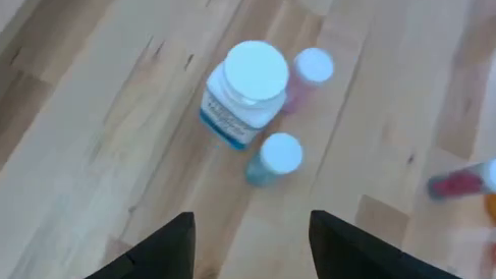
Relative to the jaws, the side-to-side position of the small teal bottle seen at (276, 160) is 2.4cm to the right.
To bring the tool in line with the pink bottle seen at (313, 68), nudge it right.
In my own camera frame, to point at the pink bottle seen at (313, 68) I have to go up.
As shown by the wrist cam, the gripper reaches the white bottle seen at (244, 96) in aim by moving up.
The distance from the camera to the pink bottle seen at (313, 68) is 22.6cm.
